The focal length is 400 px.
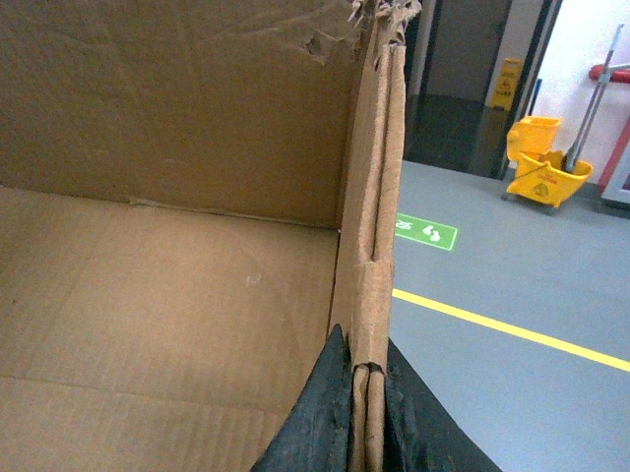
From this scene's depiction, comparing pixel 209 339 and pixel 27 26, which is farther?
pixel 209 339

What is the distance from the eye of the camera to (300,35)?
19.1 centimetres

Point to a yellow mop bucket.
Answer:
(546,167)

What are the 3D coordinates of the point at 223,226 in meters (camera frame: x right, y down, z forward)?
(-0.079, -0.013, 0.318)

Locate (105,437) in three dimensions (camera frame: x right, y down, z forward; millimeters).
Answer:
(-126, 114, 229)

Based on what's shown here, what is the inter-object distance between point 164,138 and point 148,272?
0.10m

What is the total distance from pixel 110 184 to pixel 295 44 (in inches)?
7.88

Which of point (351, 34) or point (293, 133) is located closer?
point (351, 34)

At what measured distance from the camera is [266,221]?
0.32 meters

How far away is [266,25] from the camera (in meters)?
0.19

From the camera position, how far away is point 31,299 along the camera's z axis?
281 mm

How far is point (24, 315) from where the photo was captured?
0.27 meters

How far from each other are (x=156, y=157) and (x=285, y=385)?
0.18 meters

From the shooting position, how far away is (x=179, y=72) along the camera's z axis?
0.21 meters

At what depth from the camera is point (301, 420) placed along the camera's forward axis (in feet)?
0.21

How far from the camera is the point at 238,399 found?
0.799 ft

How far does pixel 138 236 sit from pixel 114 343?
0.288 ft

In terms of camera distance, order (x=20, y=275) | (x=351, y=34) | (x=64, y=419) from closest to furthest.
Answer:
(x=351, y=34) → (x=64, y=419) → (x=20, y=275)
